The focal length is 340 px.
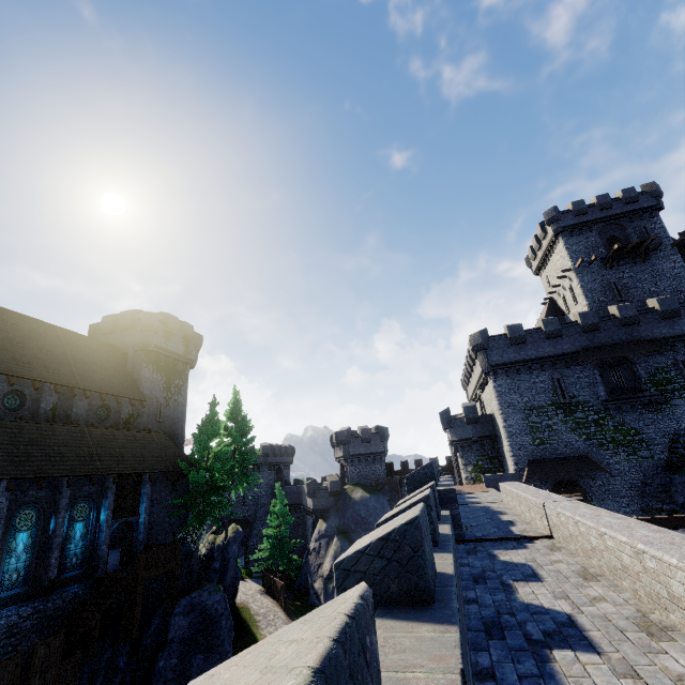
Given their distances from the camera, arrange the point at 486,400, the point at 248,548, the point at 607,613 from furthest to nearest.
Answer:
the point at 248,548 → the point at 486,400 → the point at 607,613

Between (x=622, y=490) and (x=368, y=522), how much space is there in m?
23.6

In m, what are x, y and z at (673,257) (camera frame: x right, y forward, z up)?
(34.67, 35.84, 8.90)

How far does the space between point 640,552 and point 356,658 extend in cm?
674

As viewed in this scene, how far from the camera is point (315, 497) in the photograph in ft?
141

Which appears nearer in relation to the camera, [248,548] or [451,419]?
[451,419]

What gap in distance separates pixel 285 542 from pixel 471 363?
28847 millimetres

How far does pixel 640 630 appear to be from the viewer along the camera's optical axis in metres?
5.12

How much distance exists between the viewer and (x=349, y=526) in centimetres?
3841

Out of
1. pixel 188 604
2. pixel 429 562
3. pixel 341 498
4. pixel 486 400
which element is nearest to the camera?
pixel 429 562

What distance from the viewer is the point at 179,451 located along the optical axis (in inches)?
1177

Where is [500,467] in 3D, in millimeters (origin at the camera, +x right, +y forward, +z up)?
(15528, 33688, -12264)

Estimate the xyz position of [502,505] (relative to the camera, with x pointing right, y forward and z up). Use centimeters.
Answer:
(872, 1866, -889)

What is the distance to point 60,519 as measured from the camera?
19016 millimetres

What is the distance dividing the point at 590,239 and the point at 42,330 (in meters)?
53.2

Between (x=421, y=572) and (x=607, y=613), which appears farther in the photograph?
(x=607, y=613)

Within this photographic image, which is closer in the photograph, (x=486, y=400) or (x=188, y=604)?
(x=188, y=604)

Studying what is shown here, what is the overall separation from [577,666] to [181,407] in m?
35.9

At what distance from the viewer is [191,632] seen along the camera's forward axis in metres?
21.5

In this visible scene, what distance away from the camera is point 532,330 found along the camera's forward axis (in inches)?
1253

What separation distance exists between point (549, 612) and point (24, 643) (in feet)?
77.0

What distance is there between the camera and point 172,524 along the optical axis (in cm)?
2700

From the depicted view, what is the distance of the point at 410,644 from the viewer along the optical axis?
3264mm
